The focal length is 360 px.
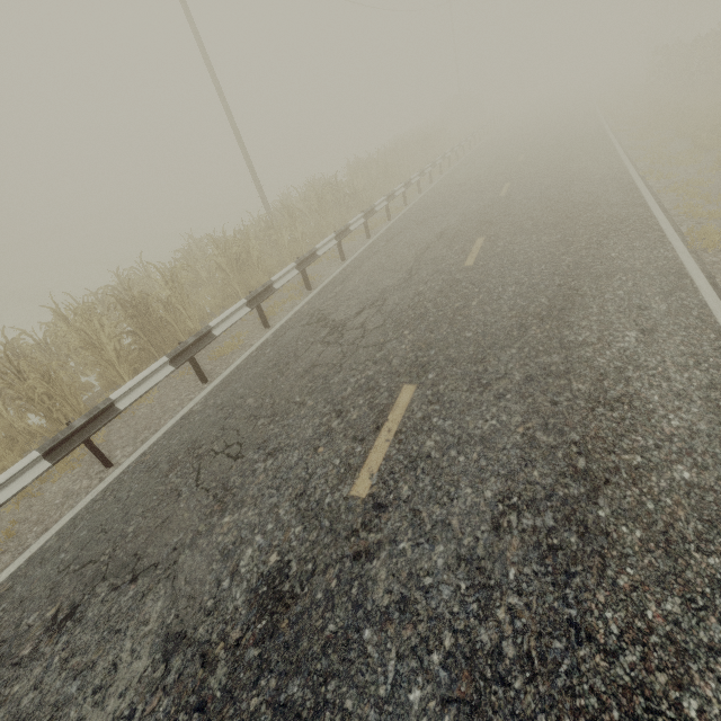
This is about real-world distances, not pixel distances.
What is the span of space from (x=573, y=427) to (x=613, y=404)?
0.56 metres

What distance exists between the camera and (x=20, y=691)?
2900mm

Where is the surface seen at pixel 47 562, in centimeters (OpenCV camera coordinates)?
(-345, 223, 398)

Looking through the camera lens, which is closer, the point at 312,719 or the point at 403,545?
the point at 312,719

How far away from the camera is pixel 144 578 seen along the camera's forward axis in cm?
345

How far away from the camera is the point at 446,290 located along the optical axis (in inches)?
276

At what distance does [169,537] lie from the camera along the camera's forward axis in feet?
12.4

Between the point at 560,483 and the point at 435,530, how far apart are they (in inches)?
47.7

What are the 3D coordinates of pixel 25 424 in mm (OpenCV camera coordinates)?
(-6239, 1185, 6711)

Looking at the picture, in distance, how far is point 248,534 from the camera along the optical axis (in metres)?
3.56

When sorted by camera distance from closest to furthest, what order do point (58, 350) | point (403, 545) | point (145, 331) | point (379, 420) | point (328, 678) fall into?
point (328, 678)
point (403, 545)
point (379, 420)
point (145, 331)
point (58, 350)

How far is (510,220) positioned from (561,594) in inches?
363

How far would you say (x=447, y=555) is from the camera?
116 inches

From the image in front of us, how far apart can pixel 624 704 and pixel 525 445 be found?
195 centimetres

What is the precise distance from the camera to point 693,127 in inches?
551

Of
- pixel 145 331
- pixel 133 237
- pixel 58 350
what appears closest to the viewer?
pixel 145 331

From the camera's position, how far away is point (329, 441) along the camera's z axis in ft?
14.3

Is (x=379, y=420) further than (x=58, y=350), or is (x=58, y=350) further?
(x=58, y=350)

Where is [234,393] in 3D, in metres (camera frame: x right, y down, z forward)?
(-2.05, 0.54, 5.89)
